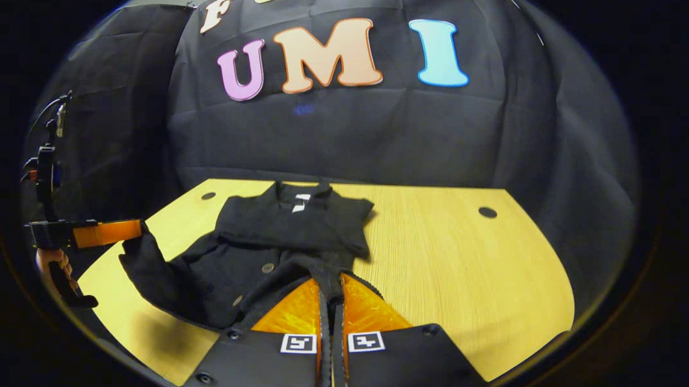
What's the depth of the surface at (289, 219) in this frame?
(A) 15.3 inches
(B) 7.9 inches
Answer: (A)
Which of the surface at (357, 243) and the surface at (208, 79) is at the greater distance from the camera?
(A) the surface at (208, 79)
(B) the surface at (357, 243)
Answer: (A)
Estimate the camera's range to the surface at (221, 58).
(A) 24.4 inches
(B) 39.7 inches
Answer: (A)
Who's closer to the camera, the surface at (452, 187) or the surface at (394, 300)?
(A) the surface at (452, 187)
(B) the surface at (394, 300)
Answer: (B)
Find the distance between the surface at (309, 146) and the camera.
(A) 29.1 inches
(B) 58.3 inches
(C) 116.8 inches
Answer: (A)
